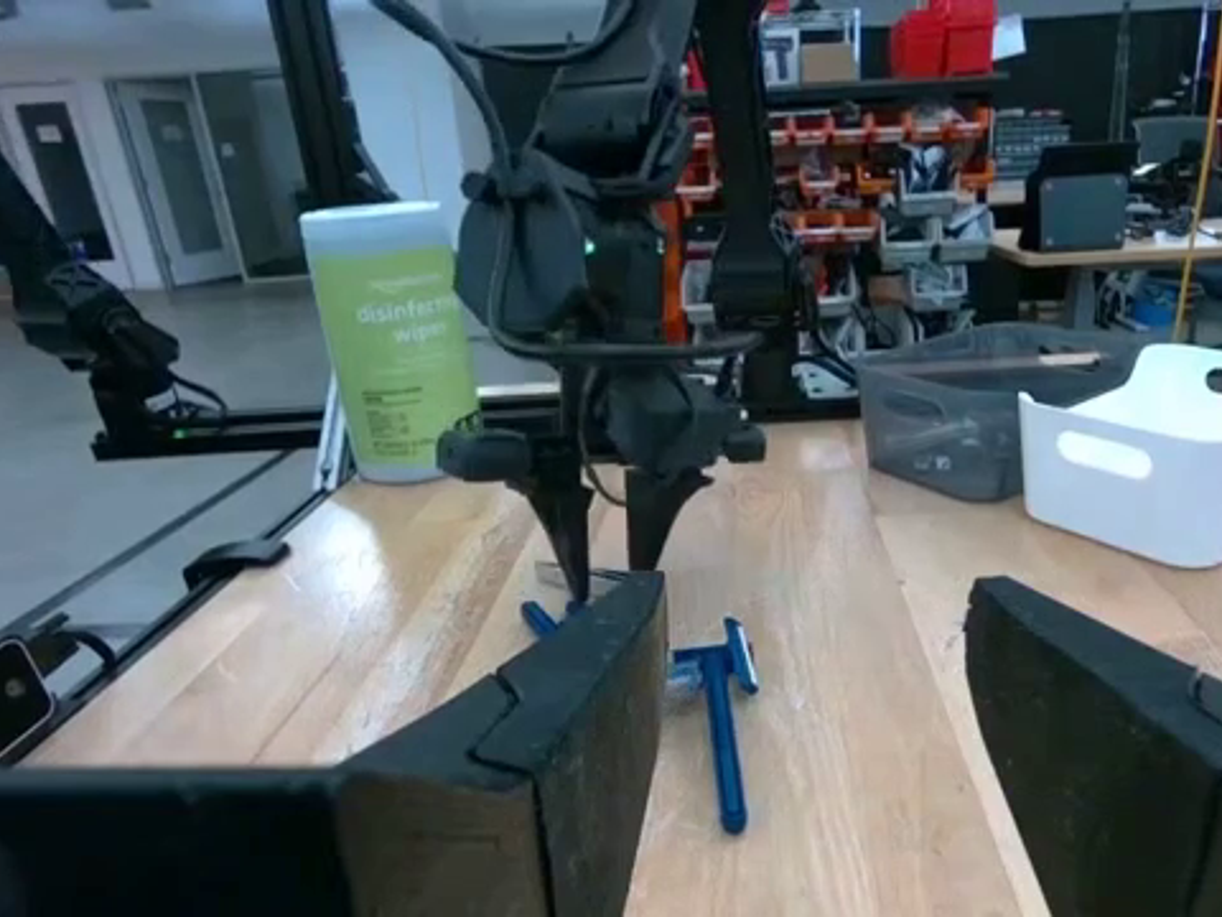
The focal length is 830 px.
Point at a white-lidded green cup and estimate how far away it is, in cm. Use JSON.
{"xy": [380, 243], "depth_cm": 58.8}
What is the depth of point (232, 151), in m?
4.917
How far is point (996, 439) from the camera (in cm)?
55.0
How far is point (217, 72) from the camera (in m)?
4.759
